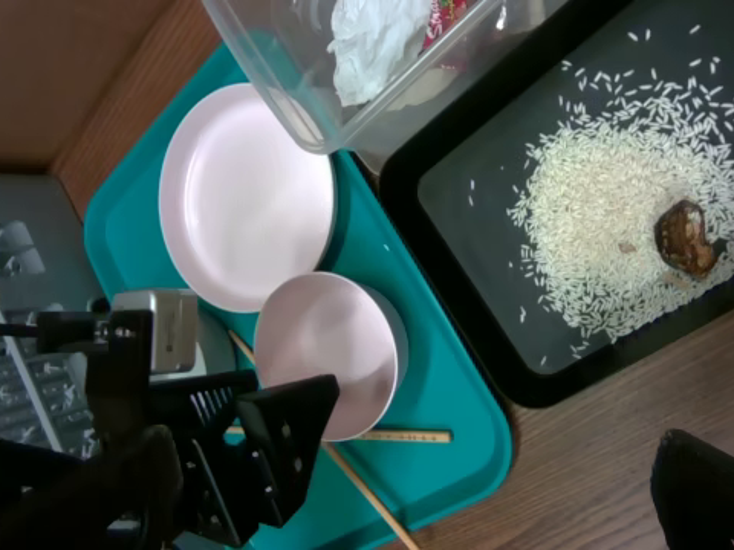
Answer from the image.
Operator: Before grasping the white plate seen at [245, 188], does the gripper need to go left? True or false?
Robot: True.
Operator: Before grasping the black tray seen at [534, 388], does the gripper need to go left? True or false?
Robot: False.
Operator: Would moving the gripper 7 inches in its pointing direction leave it still before the white plate seen at [245, 188]? True or false?
Robot: True.
Operator: The black tray — depth? A rough figure will do.
Robot: Depth: 13 inches.
